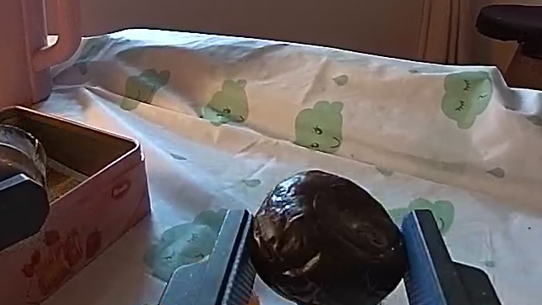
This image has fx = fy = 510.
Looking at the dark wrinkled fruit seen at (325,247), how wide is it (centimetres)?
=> about 3.5 cm
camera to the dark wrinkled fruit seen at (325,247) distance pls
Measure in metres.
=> about 0.101 m
